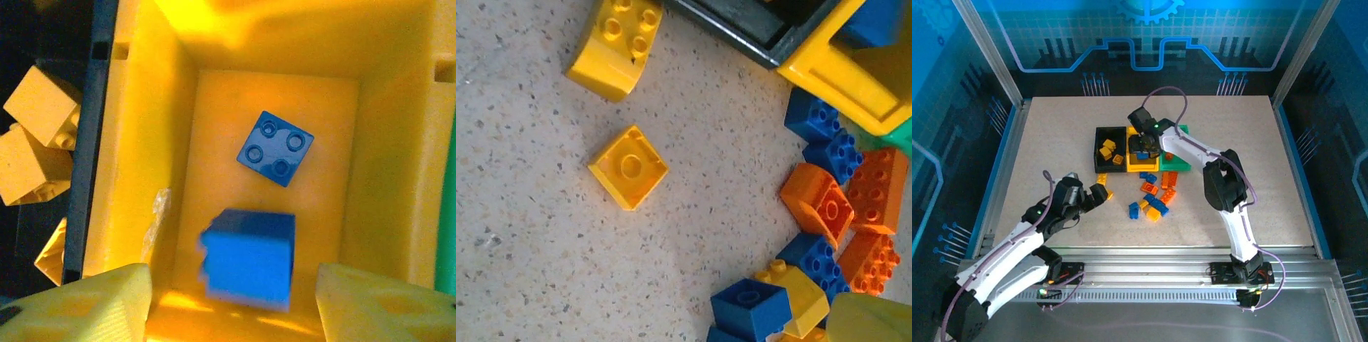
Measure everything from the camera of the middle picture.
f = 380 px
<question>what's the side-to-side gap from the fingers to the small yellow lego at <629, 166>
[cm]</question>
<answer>left by 0.4</answer>
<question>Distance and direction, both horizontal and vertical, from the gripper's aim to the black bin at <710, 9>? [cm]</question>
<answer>right by 3.7; up by 5.7</answer>
